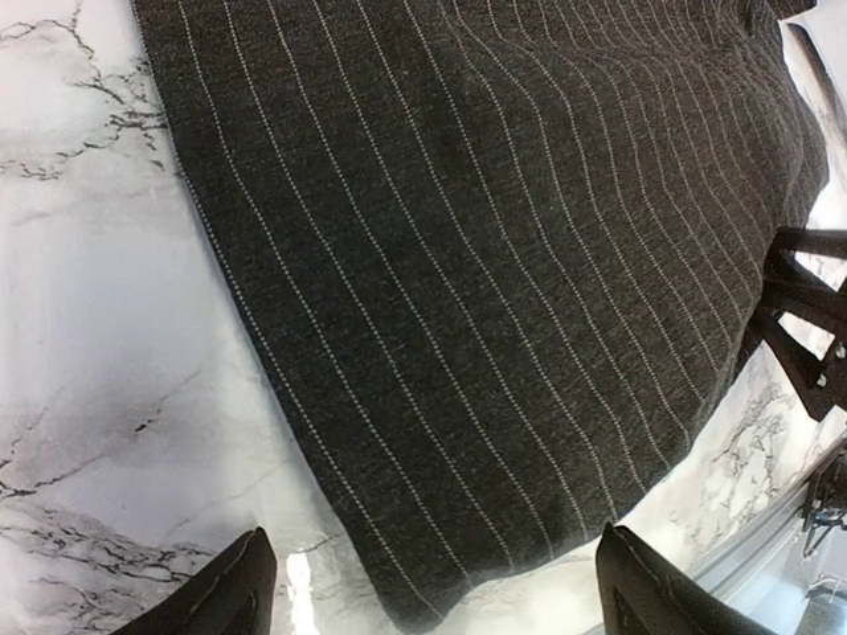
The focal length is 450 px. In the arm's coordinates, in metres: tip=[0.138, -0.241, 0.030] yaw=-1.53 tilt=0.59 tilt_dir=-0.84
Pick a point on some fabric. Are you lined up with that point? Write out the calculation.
Fabric: at (492, 217)
Spot straight below the gripper: (402, 524)
Gap right in the picture ≈ 0.029 m
Gap up in the picture ≈ 0.081 m
Picture right, in the arm's axes = (cos(yaw), sin(yaw)) = (cos(-1.53), sin(-1.53)) = (0.041, -0.999)
Picture up, in the arm's axes = (-sin(yaw), cos(yaw)) = (0.999, 0.041)
Move = gap right × picture right + gap up × picture up = 0.029 × (0.041, -0.999) + 0.081 × (0.999, 0.041) = (0.082, -0.026) m
Target = tip + move = (0.138, -0.241) + (0.082, -0.026) = (0.220, -0.267) m
Distance to move = √(0.082² + (-0.026)²) = 0.086 m
Lined up (within 0.02 m)? 0.086 ≥ 0.02, so no
